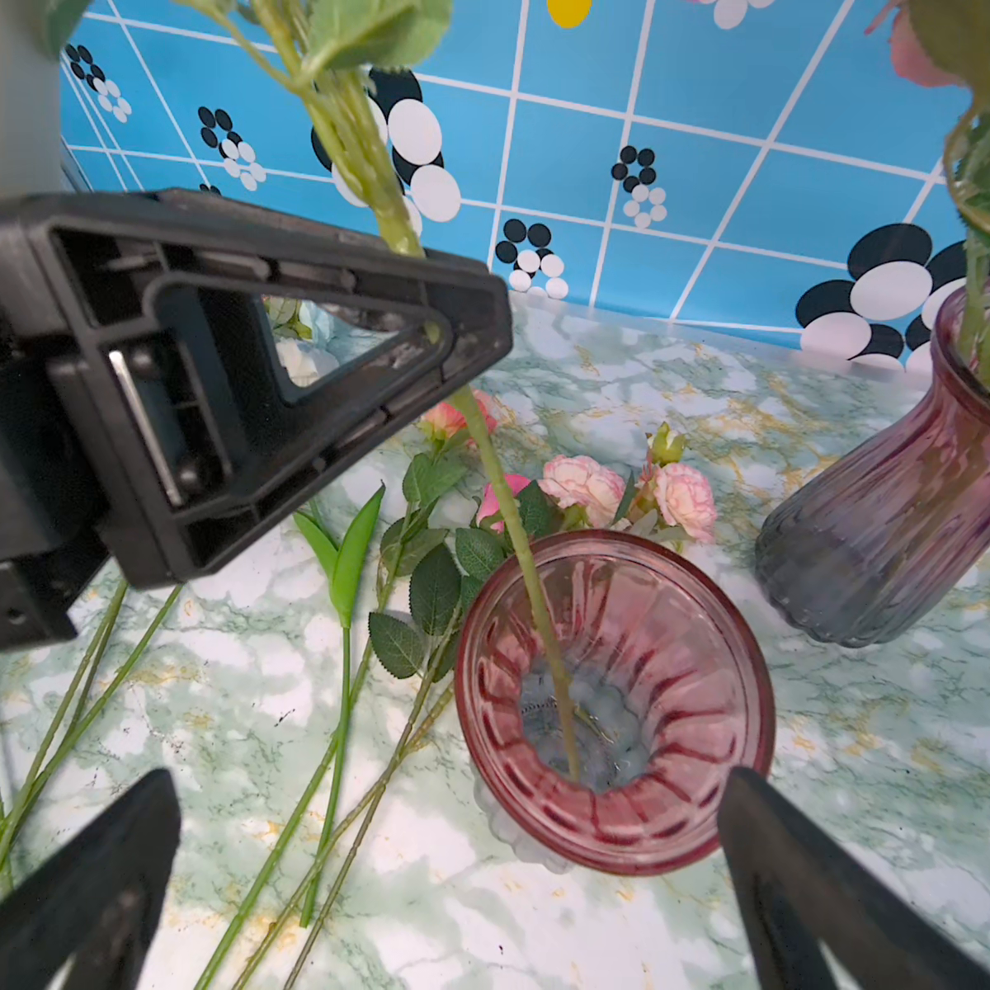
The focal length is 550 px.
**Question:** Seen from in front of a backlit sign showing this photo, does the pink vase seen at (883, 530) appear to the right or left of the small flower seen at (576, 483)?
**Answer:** right

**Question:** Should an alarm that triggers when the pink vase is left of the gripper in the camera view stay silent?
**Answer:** yes

